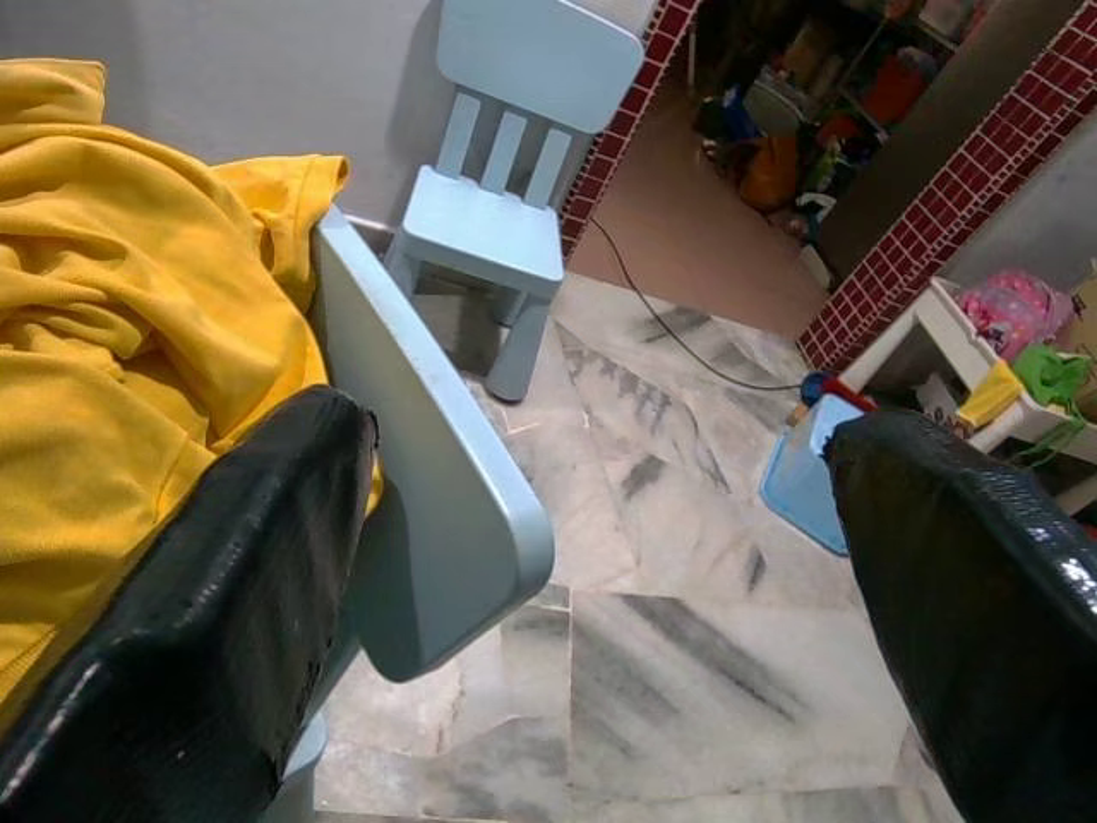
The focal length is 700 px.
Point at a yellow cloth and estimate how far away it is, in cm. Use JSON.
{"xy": [155, 335], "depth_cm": 31.4}
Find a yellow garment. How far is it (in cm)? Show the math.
Position in the image: (1000, 386)
Edges: (971, 424), (1013, 372)
Size in the image = √((1013 − 971)² + (424 − 372)²) = 67 px
True size ≈ 13.1 cm
Depth = focal length × true size ÷ size in the image = 700 × 13.1 ÷ 67 = 136.9 cm
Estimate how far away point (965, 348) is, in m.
1.545
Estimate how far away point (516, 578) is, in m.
0.366
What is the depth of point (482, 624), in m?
0.390
